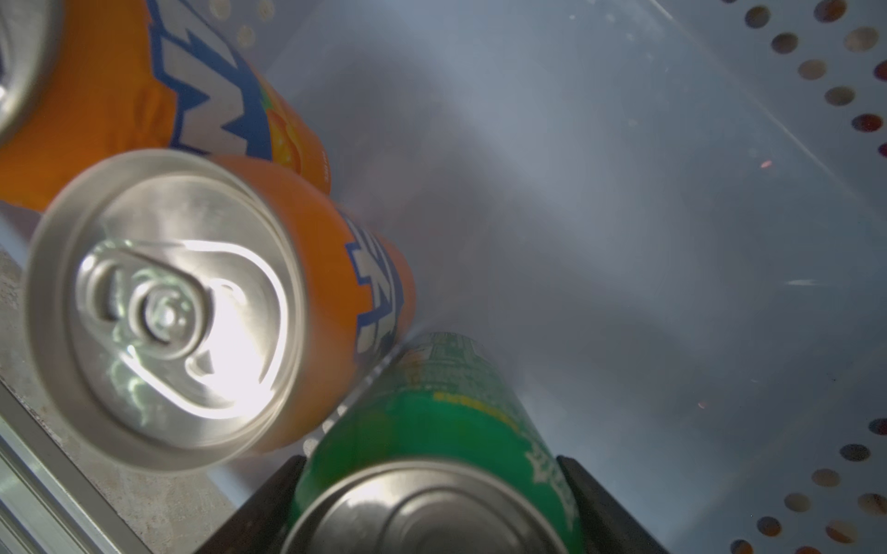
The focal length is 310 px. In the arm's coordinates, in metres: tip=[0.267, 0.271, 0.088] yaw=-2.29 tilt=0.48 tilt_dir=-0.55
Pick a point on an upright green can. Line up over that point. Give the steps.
Upright green can: at (432, 417)
Spot straight below the gripper: (443, 394)
Error right in the picture ≈ 0.002 m
Error up in the picture ≈ 0.026 m (measured parallel to the ground, though from here the point appears below the landing spot)
Picture right, in the arm's axes = (cos(yaw), sin(yaw)) = (cos(-2.29), sin(-2.29)) = (-0.659, -0.752)
Picture up, in the arm's axes = (-sin(yaw), cos(yaw)) = (0.752, -0.659)
Move = error right · picture right + error up · picture up = 0.002 · (-0.659, -0.752) + 0.026 · (0.752, -0.659) = (0.018, -0.019) m
New position = tip + move = (0.267, 0.271) + (0.018, -0.019) = (0.285, 0.252) m
Length of the move = √(0.018² + (-0.019)²) = 0.026 m
Lined up before moving (within 0.02 m)? 0.026 ≥ 0.02, so no
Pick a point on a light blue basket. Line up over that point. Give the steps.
Light blue basket: at (647, 216)
Spot straight below the gripper: (443, 394)
Error right in the picture ≈ 0.099 m
Error up in the picture ≈ 0.087 m
Picture right, in the arm's axes = (cos(yaw), sin(yaw)) = (cos(-2.29), sin(-2.29)) = (-0.659, -0.752)
Picture up, in the arm's axes = (-sin(yaw), cos(yaw)) = (0.752, -0.659)
Move = error right · picture right + error up · picture up = 0.099 · (-0.659, -0.752) + 0.087 · (0.752, -0.659) = (0.000, -0.132) m
New position = tip + move = (0.267, 0.271) + (0.000, -0.132) = (0.267, 0.139) m
Length of the move = √(0.000² + (-0.132)²) = 0.132 m
Lined up before moving (within 0.02 m)? 0.132 ≥ 0.02, so no
